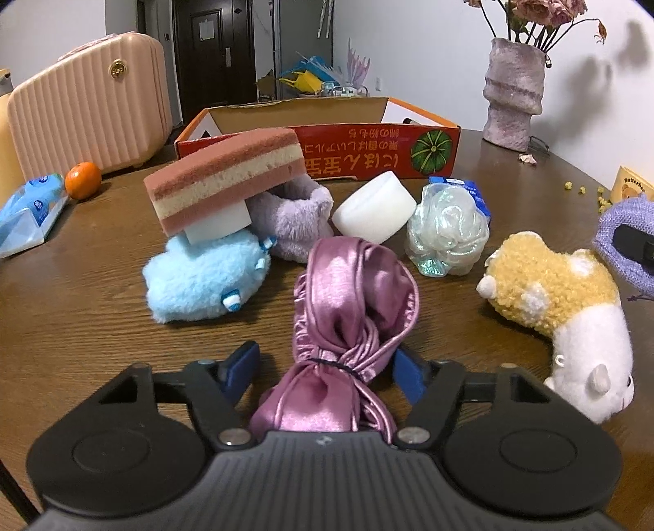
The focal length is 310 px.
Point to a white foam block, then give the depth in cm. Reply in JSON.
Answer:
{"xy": [374, 210], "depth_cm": 20.7}

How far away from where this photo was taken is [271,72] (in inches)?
139.91

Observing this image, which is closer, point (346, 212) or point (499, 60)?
point (346, 212)

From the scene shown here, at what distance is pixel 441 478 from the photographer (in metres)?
0.04

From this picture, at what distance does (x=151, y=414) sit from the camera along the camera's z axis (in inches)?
2.37

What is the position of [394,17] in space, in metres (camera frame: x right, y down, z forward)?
(0.377, -1.397, 1.205)

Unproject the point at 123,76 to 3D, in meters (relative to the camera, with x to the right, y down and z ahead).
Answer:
(-0.305, -0.296, 0.313)

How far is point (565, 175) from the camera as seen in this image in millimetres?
449

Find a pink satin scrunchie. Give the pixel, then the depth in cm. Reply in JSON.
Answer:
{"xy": [352, 302], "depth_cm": 12.1}

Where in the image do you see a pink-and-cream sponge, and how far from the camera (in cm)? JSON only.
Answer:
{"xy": [229, 176], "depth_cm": 16.9}

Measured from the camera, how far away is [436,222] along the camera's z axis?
193mm

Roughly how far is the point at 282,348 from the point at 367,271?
75 millimetres

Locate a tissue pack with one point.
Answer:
(29, 208)

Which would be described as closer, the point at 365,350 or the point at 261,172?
the point at 365,350

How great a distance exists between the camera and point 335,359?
0.403ft

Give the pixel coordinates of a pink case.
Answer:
(86, 106)

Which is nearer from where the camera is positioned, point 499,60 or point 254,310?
point 254,310

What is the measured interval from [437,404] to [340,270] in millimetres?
68

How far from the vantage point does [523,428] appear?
54mm

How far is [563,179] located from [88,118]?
2.728 feet

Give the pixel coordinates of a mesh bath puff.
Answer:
(448, 241)

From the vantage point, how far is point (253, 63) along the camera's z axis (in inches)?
145.75

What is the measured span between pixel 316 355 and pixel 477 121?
110.8cm
